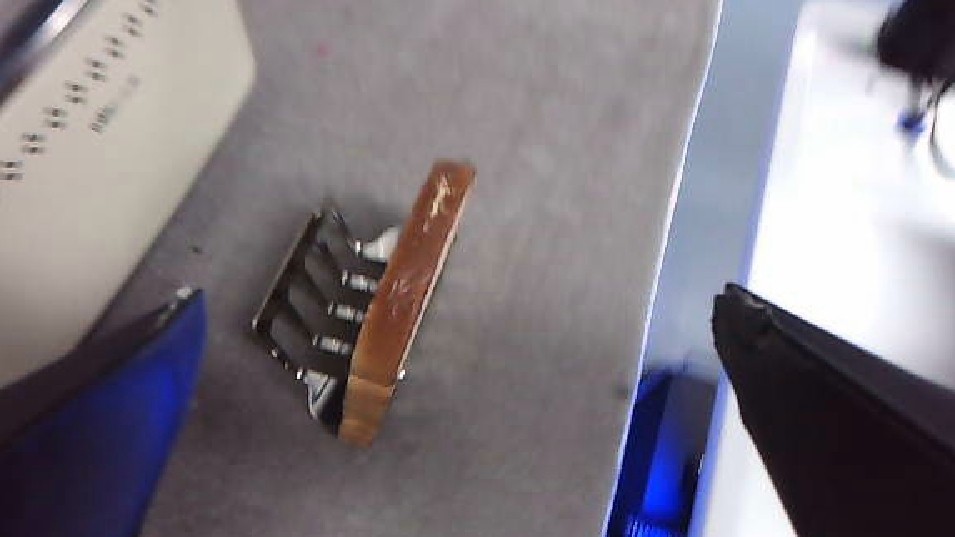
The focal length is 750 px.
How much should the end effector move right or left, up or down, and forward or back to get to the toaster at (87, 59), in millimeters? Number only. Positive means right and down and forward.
(-156, +0, +196)

